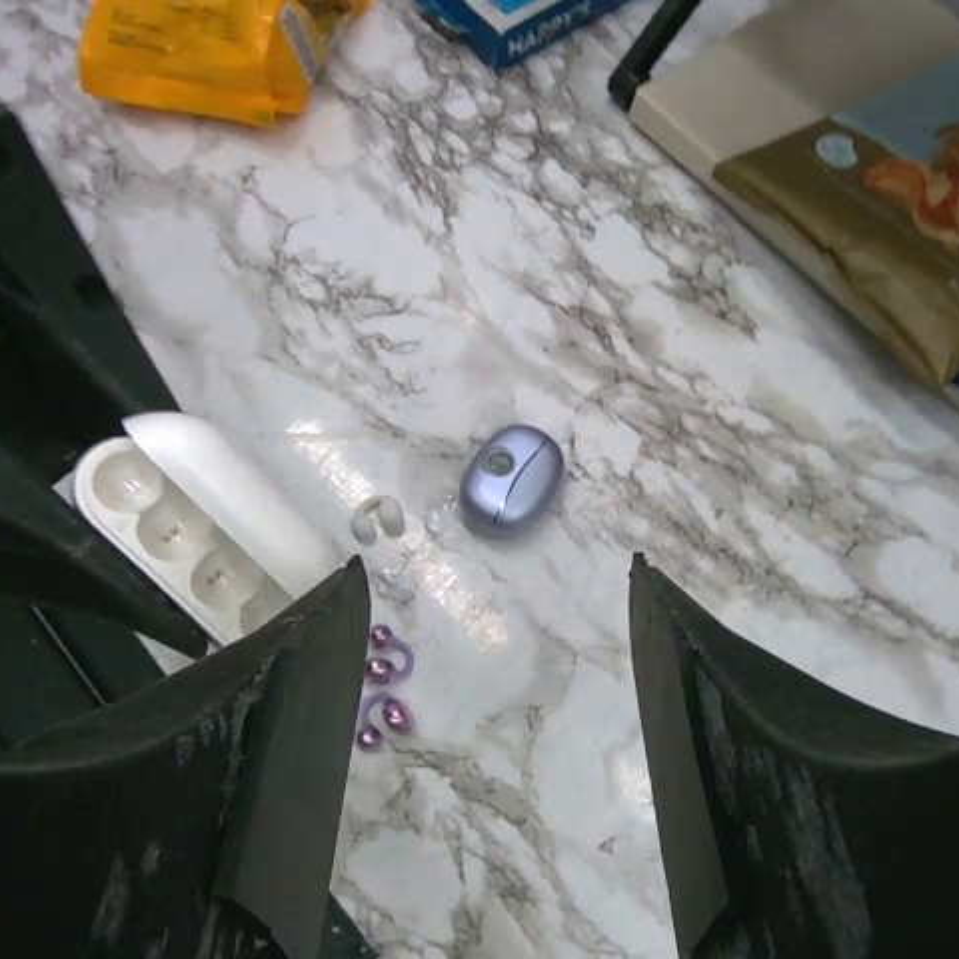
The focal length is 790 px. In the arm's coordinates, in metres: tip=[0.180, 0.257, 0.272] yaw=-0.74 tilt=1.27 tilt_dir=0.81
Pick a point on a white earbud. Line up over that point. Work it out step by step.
White earbud: pixel (384, 508)
Where the gripper would land: (486, 728)
Gap right in the image ≈ -0.056 m
Gap up in the image ≈ 0.114 m
Image right, in the arm's axes = (cos(yaw), sin(yaw)) = (cos(-0.74), sin(-0.74)) = (0.738, -0.674)
Image up, in the arm's axes = (-sin(yaw), cos(yaw)) = (0.674, 0.738)
Move = gap right × image right + gap up × image up = -0.056 × (0.738, -0.674) + 0.114 × (0.674, 0.738) = (0.036, 0.122) m
New position = tip + move = (0.180, 0.257) + (0.036, 0.122) = (0.216, 0.379) m
Distance to move = √(0.036² + 0.122²) = 0.127 m
Lined up to begin with (within 0.02 m)? 0.127 ≥ 0.02, so no
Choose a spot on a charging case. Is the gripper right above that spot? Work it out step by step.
Charging case: pixel (184, 504)
Where the gripper would land: (486, 728)
Gap right in the image ≈ -0.073 m
Gap up in the image ≈ 0.028 m
Image right, in the arm's axes = (cos(yaw), sin(yaw)) = (cos(-0.74), sin(-0.74)) = (0.738, -0.674)
Image up, in the arm's axes = (-sin(yaw), cos(yaw)) = (0.674, 0.738)
Move = gap right × image right + gap up × image up = -0.073 × (0.738, -0.674) + 0.028 × (0.674, 0.738) = (-0.035, 0.070) m
New position = tip + move = (0.180, 0.257) + (-0.035, 0.070) = (0.145, 0.327) m
Distance to move = √((-0.035)² + 0.070²) = 0.078 m
Lined up (within 0.02 m)? 0.078 ≥ 0.02, so no
